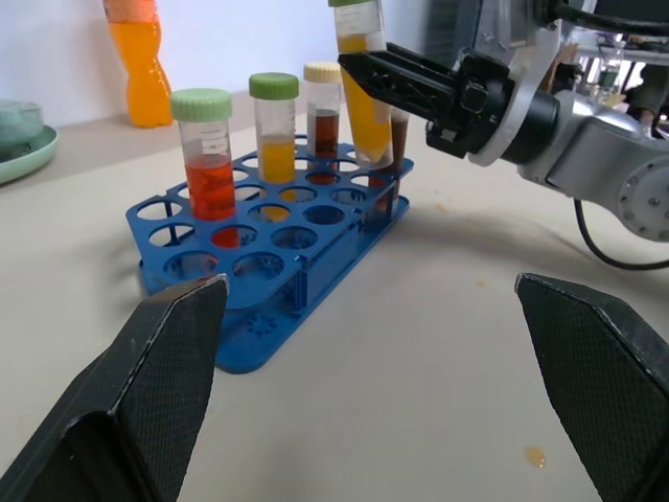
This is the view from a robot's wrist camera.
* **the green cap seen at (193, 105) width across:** 3.2 centimeters.
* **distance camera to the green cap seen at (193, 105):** 21.8 centimeters.
